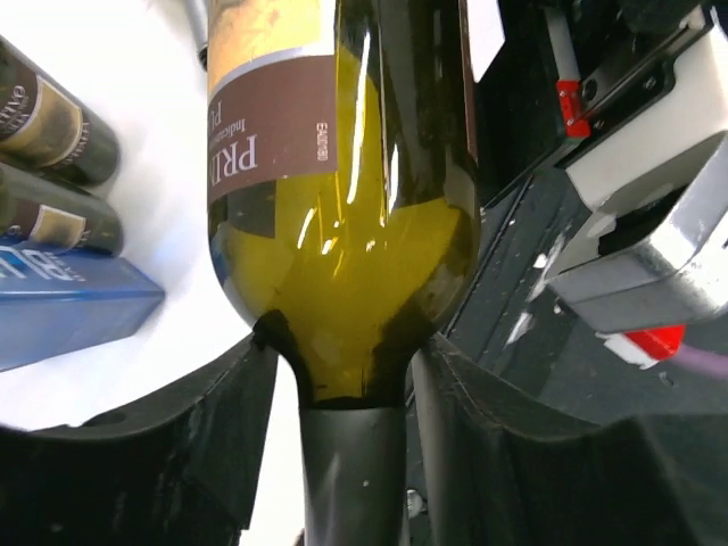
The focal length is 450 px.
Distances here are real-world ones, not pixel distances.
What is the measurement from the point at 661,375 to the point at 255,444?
556 mm

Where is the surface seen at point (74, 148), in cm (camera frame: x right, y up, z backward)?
(-23.8, 10.6, -35.8)

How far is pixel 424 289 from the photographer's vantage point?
0.359 ft

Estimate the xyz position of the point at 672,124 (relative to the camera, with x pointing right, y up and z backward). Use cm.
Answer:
(7.9, 4.0, -11.3)

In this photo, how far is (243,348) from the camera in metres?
0.116

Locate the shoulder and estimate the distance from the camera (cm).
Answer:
[347,341], 10.9 cm

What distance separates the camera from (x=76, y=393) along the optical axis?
433mm

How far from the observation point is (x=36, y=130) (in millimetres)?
310

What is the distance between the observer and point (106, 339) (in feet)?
1.228

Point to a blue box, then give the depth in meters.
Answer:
(68, 307), 0.269 meters

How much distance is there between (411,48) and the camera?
10.2 centimetres

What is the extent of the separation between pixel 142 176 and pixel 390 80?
1.374ft

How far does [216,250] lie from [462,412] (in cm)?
7.5

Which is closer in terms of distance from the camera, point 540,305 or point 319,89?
point 319,89

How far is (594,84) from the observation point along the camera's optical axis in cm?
12.9

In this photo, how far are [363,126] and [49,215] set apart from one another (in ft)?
1.003

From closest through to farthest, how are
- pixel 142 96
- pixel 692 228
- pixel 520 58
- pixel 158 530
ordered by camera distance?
pixel 158 530
pixel 692 228
pixel 520 58
pixel 142 96

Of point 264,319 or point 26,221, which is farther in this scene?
point 26,221

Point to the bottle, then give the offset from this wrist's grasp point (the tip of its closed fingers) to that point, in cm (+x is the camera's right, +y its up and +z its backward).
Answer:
[341,228], offset (0.1, 3.0, 4.9)

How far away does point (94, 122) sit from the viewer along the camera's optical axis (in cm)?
38.8
